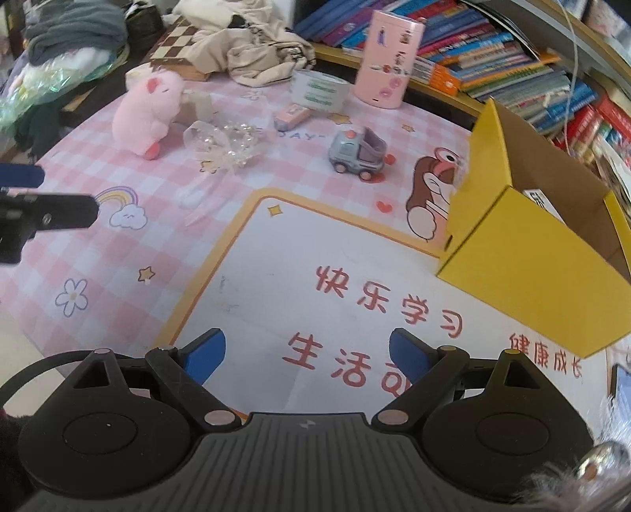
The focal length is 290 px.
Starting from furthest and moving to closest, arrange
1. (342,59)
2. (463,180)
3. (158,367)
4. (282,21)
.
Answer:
(342,59)
(282,21)
(463,180)
(158,367)

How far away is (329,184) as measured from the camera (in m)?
0.306

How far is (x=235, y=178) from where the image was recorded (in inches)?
11.61

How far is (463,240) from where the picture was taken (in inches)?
8.35

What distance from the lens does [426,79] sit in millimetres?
440

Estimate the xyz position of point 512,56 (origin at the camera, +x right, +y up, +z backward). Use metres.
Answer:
(0.404, 0.403, -0.356)

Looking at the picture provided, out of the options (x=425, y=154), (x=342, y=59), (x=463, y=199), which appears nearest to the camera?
(x=463, y=199)

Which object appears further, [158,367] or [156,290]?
[156,290]

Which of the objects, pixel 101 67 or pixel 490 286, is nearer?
pixel 490 286

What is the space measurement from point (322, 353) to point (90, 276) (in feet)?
0.696

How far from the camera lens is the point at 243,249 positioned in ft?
0.816

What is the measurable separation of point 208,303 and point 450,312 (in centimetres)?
20.6

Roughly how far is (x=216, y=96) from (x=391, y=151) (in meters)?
0.282

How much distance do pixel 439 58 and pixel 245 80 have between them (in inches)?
14.88

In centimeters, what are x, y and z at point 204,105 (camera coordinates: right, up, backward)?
(-13.0, 20.2, -32.5)

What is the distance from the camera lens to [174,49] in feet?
1.295

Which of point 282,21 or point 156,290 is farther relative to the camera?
point 282,21

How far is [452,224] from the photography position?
27.2cm

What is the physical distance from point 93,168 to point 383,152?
1.148 feet

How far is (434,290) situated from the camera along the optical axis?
0.815 feet

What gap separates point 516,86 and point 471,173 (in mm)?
387

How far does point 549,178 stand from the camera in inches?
11.46

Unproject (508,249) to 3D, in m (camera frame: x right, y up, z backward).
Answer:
(0.159, 0.010, -0.191)
